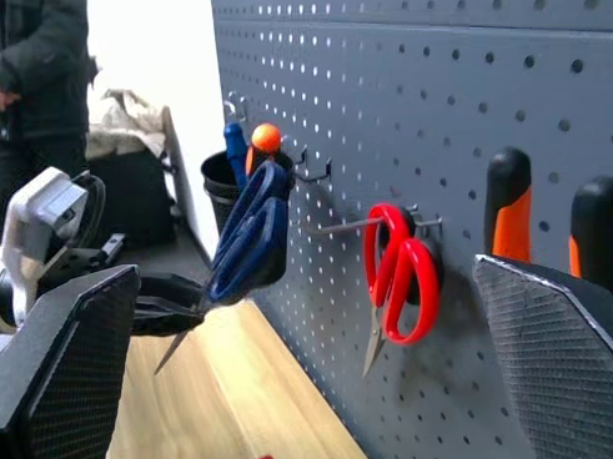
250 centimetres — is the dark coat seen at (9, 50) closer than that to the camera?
Yes.
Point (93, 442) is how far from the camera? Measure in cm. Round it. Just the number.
7
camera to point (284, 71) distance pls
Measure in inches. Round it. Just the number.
18
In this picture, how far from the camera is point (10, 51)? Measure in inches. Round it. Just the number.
48
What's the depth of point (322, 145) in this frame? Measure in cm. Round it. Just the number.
42
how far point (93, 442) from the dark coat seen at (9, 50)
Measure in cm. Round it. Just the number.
144
